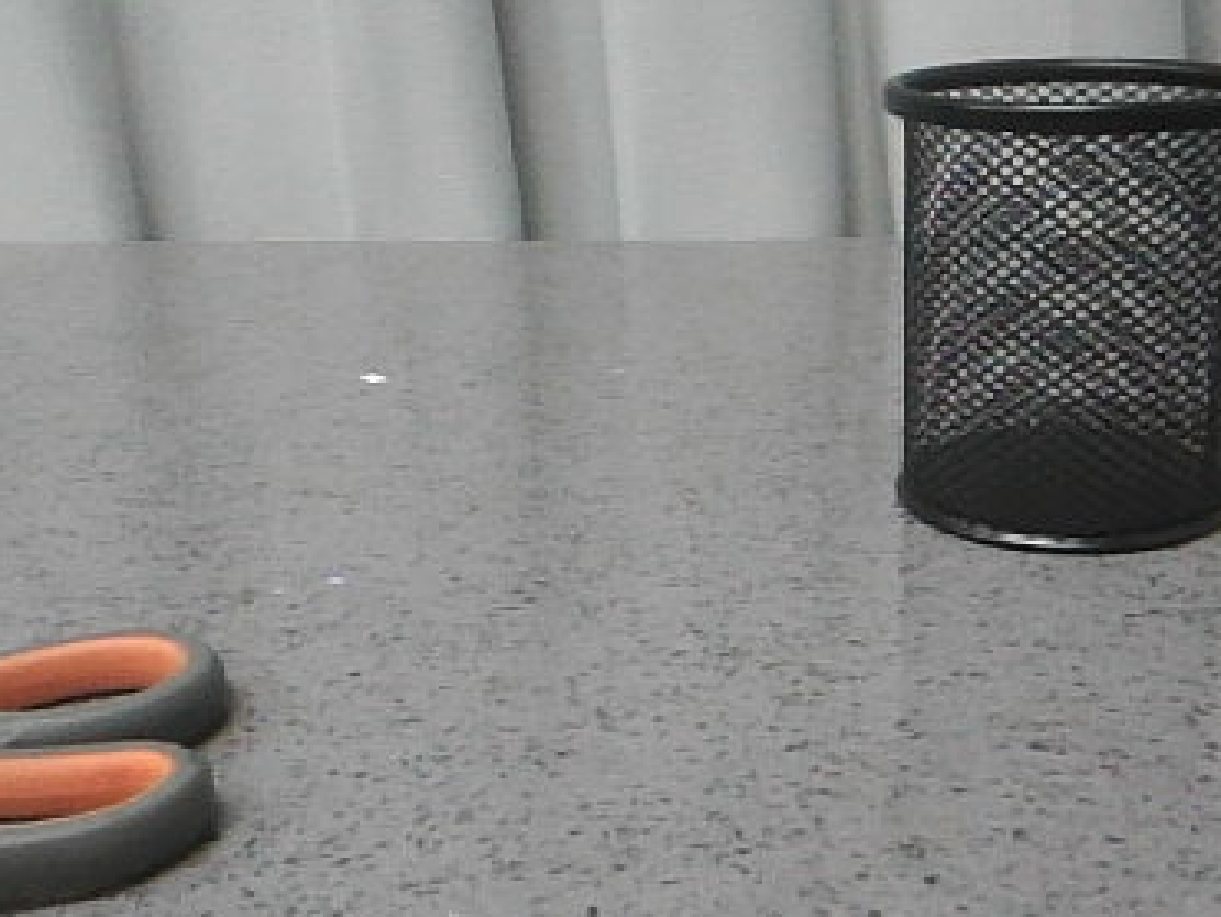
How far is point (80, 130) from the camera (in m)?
0.658
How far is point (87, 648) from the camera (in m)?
0.295
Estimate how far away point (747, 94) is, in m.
0.654
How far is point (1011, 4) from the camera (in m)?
0.640
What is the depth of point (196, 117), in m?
0.700
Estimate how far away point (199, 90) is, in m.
0.696
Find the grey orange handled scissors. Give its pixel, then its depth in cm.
(51, 766), 25.6 cm
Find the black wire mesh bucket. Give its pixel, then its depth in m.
(1077, 272), 0.334 m
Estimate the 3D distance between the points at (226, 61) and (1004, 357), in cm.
48.7
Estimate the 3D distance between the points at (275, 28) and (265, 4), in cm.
1.0
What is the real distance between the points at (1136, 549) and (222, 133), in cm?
51.4
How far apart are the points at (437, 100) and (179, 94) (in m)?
0.131
